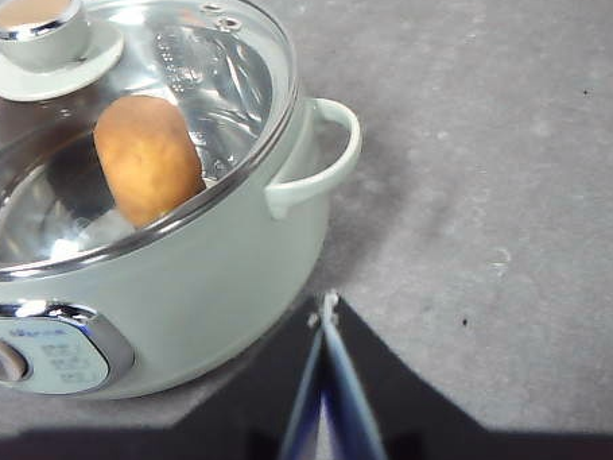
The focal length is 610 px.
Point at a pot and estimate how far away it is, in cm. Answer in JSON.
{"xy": [194, 292], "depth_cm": 29.5}
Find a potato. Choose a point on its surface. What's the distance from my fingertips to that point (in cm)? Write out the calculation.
Where the fingertips would meet: at (324, 311), depth ≈ 13.4 cm
Potato: at (148, 155), depth ≈ 34.7 cm
Ahead = object depth - fingertip depth = 34.7 - 13.4 = 21.3 cm
Right of the fingertips ≈ -10.0 cm
Down from the fingertips ≈ -4.8 cm
Straight-line distance = sqrt(ahead^2 + right^2 + down^2) = sqrt(21.3^2 + (-10.0)^2 + (-4.8)^2) = 24.0 cm
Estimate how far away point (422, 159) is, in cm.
46.7
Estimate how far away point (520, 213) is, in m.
0.42
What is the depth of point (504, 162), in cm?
45.3
